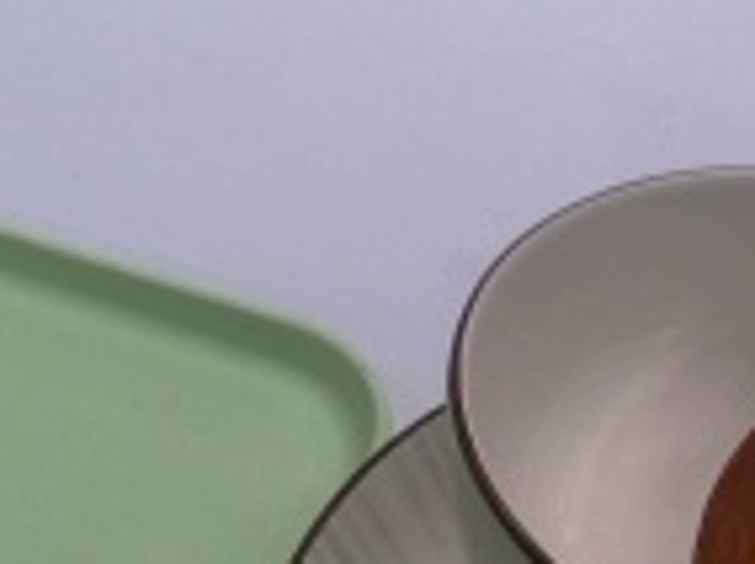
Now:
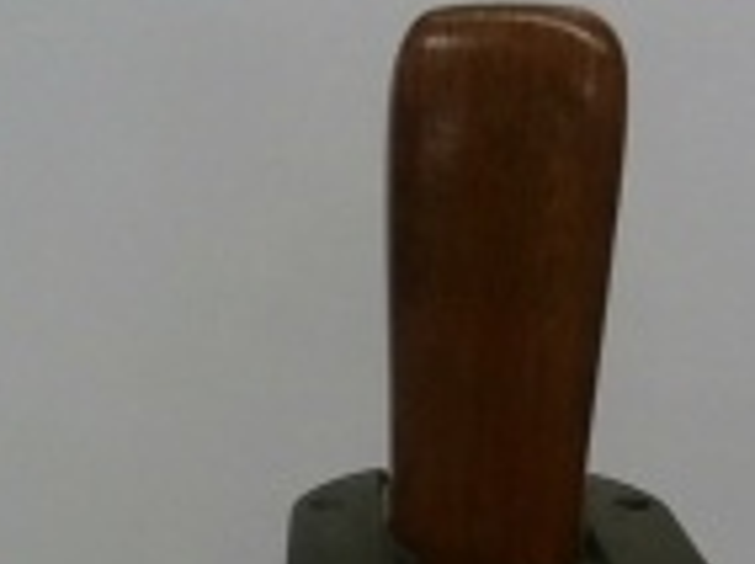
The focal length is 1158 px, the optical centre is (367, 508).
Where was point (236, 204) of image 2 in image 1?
[523, 105]
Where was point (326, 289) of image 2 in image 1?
[595, 147]
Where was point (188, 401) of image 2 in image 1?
[494, 195]
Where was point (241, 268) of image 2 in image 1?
[530, 135]
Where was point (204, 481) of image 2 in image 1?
[510, 235]
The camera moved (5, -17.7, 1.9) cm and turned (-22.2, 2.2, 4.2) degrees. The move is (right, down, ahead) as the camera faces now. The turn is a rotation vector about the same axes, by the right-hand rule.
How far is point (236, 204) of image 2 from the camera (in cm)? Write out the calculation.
Same point in image 1: (523, 105)
Lens distortion: small
With the camera's turn undone = (523, 105) rotated by (22.2, -2.2, -4.2) degrees = (455, -521)
Disparity in y = -521 - 204 = -725 px
Pixels from centre = -521 - 508 = -1029 px
Depth = (focal length * move down - pixels from centre * move ahead) / disparity = (1158 * (-17.7) - (-1029) * 1.9) / (-725) = (-20496.6 - (-1955.1)) / (-725) = -18541.5 / (-725) = 25.6 cm
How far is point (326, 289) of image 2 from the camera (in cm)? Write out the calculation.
Same point in image 1: (595, 147)
Lens distortion: small
With the camera's turn undone = (595, 147) rotated by (22.2, -2.2, -4.2) degrees = (545, -461)
Disparity in y = -461 - 289 = -750 px
Pixels from centre = -461 - 508 = -969 px
Depth = (focal length * move down - pixels from centre * move ahead) / disparity = (1158 * (-17.7) - (-969) * 1.9) / (-750) = (-20496.6 - (-1841.1)) / (-750) = -18655.5 / (-750) = 24.9 cm
